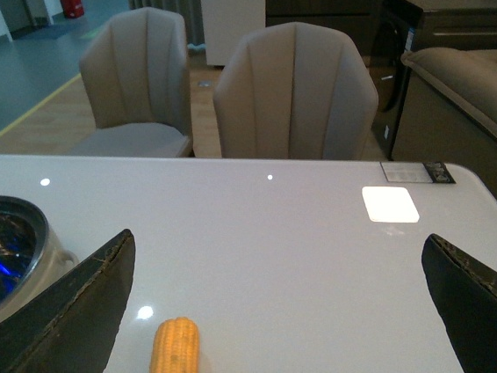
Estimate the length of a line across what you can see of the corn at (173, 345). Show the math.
True size ≈ 4.8 cm
Opposite edges: (154, 345), (198, 345)
Apparent size = 198 − 154 = 44 px
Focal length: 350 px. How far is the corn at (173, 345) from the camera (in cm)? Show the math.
Distance from the camera = focal length × true size ÷ apparent size = 350 × 4.8 ÷ 44 = 38.2 cm
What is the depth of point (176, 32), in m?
1.260
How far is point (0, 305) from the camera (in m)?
0.328
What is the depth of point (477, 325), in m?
0.079
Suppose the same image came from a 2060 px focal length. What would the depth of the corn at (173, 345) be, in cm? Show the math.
Distance from the camera = focal length × true size ÷ apparent size = 2060 × 4.8 ÷ 44 = 224.7 cm
